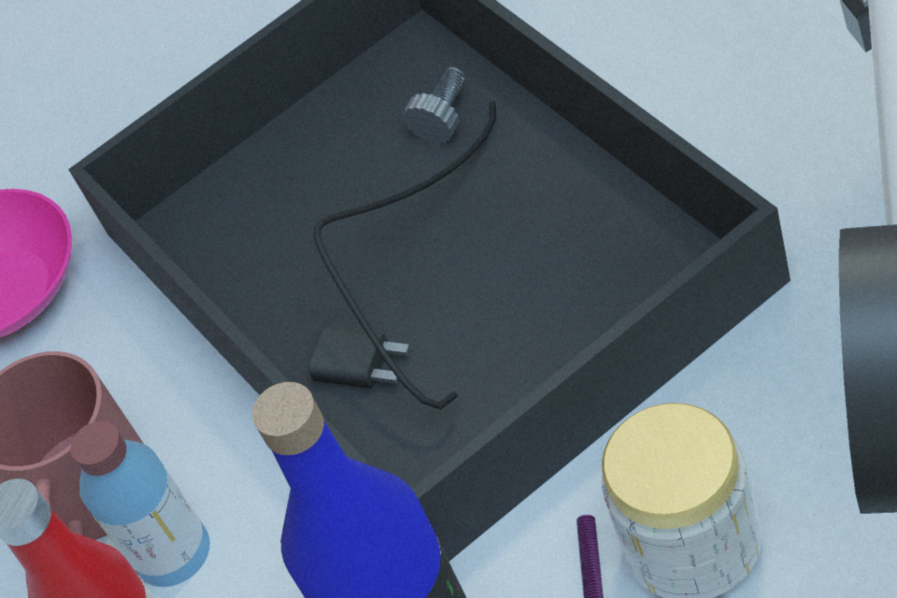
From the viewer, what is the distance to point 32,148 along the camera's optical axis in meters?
1.520

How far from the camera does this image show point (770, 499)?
1.180m

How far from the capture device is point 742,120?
1.362 metres

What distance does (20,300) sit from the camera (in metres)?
1.422

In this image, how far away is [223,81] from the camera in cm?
141.9

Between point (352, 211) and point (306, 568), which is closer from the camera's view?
point (306, 568)

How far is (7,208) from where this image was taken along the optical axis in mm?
1451

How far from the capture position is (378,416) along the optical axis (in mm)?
1284

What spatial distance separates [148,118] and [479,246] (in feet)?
0.838

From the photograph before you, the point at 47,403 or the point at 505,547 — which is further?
the point at 47,403

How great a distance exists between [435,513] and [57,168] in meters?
0.492

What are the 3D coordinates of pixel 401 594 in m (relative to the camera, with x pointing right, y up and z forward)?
(-0.024, -0.150, 1.005)

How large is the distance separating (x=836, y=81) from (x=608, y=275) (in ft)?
0.711

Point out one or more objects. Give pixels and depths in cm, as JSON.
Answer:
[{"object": "jar", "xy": [681, 502], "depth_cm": 108.0}, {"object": "charger", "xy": [351, 358], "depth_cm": 129.4}]

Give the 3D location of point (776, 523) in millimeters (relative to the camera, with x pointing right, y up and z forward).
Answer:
(194, -133, 1169)

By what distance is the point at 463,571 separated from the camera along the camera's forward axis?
47.33 inches

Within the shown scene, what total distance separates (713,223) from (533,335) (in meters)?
0.138

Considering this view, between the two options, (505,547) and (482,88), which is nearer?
(505,547)
